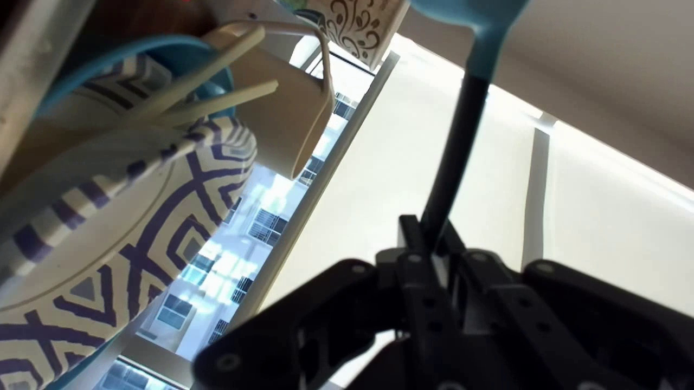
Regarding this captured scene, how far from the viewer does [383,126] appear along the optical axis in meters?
1.204

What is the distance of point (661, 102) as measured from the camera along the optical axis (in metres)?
1.359

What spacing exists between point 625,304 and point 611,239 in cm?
136.6

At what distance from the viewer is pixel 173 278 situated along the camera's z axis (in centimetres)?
23.5

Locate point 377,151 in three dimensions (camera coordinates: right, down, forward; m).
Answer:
(0.078, -0.131, 1.142)

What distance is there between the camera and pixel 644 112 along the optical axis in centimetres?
140.7

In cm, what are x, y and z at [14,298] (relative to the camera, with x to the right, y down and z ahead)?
(-14.5, 4.4, 17.2)

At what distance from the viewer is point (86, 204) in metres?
0.107

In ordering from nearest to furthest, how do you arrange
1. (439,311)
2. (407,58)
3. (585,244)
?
1. (439,311)
2. (585,244)
3. (407,58)

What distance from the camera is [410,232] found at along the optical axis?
0.149 meters

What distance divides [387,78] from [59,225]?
4.263ft

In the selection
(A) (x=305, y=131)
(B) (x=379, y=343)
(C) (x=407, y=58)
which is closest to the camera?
(A) (x=305, y=131)

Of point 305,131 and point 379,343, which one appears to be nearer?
point 305,131

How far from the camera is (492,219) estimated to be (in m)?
1.206

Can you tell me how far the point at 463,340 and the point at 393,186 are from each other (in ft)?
3.325

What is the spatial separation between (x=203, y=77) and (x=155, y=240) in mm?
107

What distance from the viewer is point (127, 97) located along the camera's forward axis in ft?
0.592

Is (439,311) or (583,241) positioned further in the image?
(583,241)

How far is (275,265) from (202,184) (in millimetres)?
679

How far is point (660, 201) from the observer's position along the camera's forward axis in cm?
137.2

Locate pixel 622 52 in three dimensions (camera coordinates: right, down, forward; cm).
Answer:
(89.7, -47.6, 131.1)

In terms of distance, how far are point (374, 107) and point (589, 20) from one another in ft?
2.552

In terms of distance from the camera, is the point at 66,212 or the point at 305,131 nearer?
the point at 66,212
